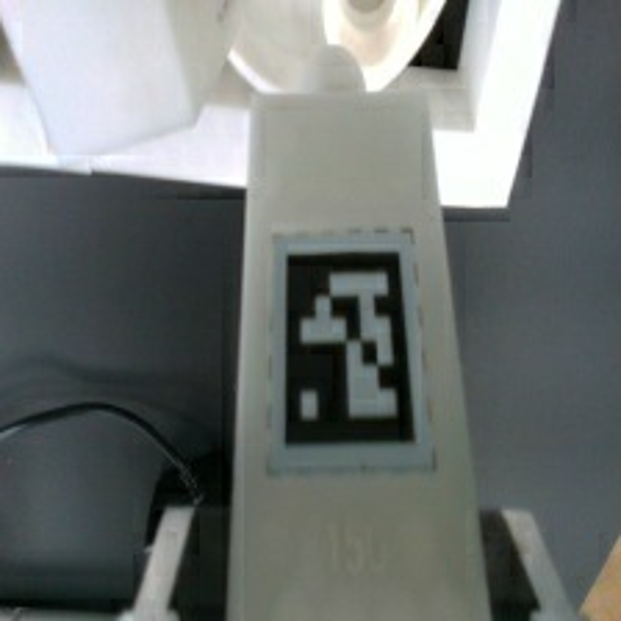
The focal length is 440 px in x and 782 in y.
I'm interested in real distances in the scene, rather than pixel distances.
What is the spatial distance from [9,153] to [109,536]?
0.212 m

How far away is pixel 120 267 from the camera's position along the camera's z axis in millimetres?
236

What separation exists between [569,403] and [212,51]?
0.262 metres

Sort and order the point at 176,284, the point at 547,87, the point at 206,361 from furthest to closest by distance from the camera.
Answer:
the point at 206,361
the point at 176,284
the point at 547,87

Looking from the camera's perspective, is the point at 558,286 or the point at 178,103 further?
the point at 558,286

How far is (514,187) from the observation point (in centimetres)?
21.7

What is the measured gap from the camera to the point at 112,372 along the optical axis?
26.6 cm

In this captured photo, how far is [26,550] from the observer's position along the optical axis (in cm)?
34.4

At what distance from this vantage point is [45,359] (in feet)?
0.858

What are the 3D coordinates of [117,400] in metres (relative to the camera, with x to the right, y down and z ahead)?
(-0.124, 0.034, 0.276)

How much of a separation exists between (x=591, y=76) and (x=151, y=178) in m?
0.206

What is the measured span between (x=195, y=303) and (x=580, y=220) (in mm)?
205

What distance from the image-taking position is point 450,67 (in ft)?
0.630

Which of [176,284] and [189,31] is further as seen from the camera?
[176,284]

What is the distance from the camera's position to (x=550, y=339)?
257 mm

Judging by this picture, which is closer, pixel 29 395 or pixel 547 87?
pixel 547 87

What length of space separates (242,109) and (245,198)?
0.167ft

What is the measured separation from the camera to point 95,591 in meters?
0.369

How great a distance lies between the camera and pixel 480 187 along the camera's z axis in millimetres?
181

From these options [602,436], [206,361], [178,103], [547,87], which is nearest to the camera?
[178,103]

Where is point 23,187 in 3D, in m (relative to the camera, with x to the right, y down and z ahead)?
(-0.144, -0.033, 0.217)

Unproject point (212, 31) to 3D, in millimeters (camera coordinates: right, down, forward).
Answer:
(-25, -38, 109)
